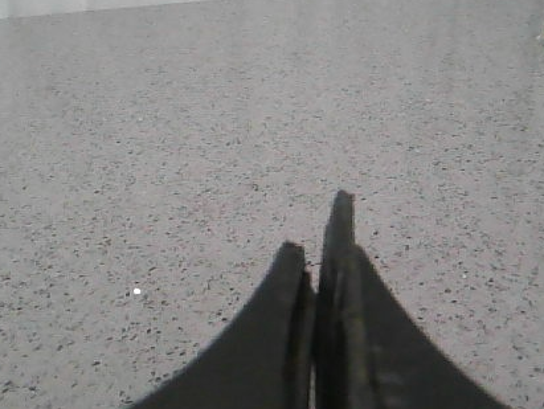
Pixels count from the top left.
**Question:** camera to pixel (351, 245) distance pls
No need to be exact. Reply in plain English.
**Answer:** Pixel (351, 245) lies at roughly 11 cm from the camera.

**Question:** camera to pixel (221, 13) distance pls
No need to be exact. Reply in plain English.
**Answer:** Pixel (221, 13) lies at roughly 71 cm from the camera.

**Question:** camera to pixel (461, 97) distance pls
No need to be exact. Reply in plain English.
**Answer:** Pixel (461, 97) lies at roughly 46 cm from the camera.

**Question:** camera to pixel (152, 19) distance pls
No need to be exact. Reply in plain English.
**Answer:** Pixel (152, 19) lies at roughly 71 cm from the camera.

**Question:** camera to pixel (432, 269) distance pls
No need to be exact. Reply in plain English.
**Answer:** Pixel (432, 269) lies at roughly 31 cm from the camera.

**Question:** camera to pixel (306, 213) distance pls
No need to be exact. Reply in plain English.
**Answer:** Pixel (306, 213) lies at roughly 36 cm from the camera.

